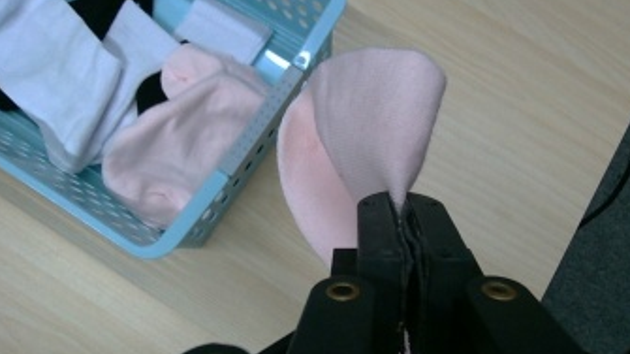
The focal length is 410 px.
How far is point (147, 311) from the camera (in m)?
0.303
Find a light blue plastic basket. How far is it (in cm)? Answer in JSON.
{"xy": [296, 2], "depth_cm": 30.5}
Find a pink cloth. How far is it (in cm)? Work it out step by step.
Location: (162, 155)
Endpoints: (124, 205), (229, 62)
Span in the image = √((229 - 124)² + (205 - 62)²) = 177 px
Physical span ≈ 12.4 cm
Distance = focal length · physical span / span in the image = 410 · 12.4 / 177 = 28.7 cm
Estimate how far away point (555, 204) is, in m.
0.330
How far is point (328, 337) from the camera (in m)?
0.061
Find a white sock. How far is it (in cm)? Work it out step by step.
Location: (49, 64)
Endpoints: (13, 99), (96, 38)
Span in the image = √((96 - 13)² + (99 - 38)²) = 103 px
Physical span ≈ 7.9 cm
Distance = focal length · physical span / span in the image = 410 · 7.9 / 103 = 31.4 cm
